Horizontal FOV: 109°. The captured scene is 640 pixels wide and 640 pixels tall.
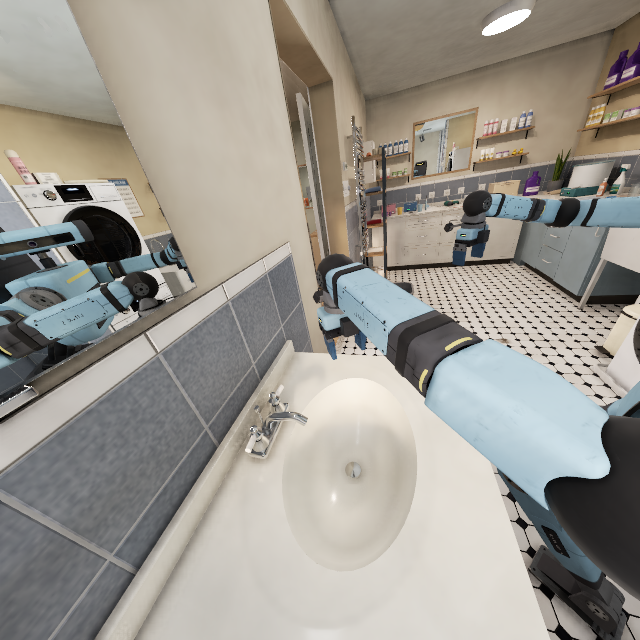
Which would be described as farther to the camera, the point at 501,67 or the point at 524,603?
the point at 501,67

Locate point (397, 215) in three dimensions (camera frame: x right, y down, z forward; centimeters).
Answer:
(119.4, -161.0, 350.5)

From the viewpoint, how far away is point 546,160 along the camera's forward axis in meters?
3.17

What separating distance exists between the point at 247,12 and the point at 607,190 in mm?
4007

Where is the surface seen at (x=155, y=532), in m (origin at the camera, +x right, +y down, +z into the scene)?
(-0.281, 0.362, 0.388)

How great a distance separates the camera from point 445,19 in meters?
1.83

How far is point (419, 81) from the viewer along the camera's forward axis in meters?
3.00

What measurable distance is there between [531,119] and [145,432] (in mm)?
4818

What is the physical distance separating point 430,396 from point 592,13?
428.8 centimetres

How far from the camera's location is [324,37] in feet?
4.46

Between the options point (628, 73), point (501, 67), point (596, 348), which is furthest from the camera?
point (501, 67)

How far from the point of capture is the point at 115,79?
1.105ft

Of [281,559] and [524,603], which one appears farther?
[281,559]

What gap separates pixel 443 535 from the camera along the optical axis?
382 mm

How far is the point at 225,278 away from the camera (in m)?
0.56

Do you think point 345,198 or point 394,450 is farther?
point 345,198

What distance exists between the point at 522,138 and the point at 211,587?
16.364ft

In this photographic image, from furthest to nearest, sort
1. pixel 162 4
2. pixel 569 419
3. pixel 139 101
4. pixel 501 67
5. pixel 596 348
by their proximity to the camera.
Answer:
pixel 501 67
pixel 596 348
pixel 162 4
pixel 139 101
pixel 569 419

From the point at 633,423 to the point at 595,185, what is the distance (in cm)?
395.5

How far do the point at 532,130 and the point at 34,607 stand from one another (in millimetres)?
5122

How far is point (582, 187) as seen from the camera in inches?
99.66

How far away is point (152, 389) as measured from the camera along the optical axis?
383 mm

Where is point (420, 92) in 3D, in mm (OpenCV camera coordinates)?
(1392, -3151, 3150)
